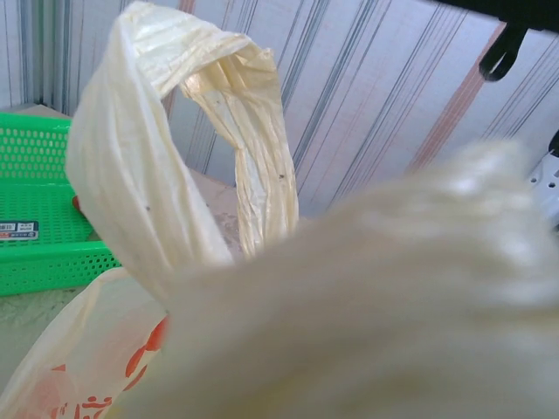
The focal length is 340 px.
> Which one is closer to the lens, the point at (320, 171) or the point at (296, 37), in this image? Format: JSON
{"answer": "point at (296, 37)"}
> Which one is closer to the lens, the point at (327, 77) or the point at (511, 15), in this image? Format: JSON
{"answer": "point at (511, 15)"}
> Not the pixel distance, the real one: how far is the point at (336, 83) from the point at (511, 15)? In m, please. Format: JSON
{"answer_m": 0.46}
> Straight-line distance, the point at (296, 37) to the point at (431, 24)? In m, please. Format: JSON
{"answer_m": 0.23}
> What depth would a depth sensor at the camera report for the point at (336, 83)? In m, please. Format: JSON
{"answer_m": 0.63}
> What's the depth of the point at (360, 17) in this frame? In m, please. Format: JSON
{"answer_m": 0.57}
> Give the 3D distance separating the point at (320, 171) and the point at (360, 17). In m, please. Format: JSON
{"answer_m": 0.29}
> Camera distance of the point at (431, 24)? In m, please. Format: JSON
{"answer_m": 0.56}
